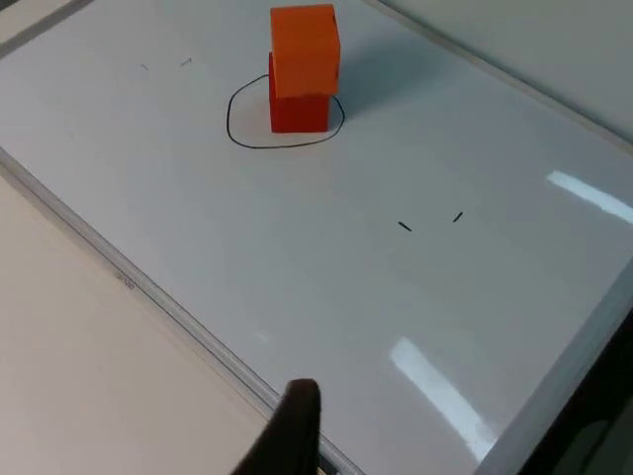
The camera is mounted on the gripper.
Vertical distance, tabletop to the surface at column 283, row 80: 75mm
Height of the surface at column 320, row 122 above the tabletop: 16mm
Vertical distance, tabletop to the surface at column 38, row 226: 0mm
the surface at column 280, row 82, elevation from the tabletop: 71mm
